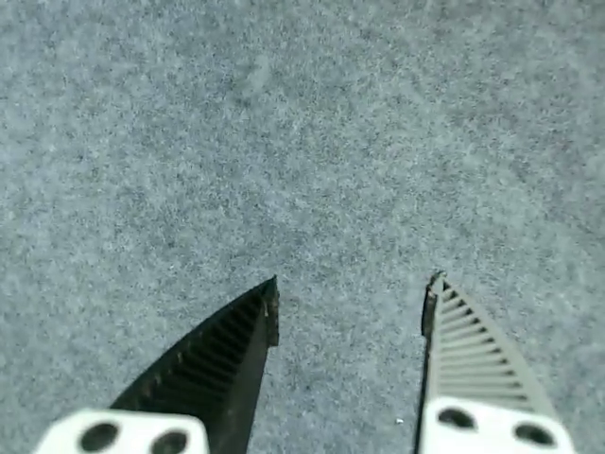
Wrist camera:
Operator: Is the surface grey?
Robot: Yes, speckled grey.
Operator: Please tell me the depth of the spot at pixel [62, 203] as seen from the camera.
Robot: 0.206 m
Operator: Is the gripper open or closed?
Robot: The gripper is open.
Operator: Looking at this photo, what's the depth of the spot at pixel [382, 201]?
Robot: 0.193 m
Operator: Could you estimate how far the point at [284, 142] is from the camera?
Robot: 0.196 m
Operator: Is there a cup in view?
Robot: No, there is no cup in view.
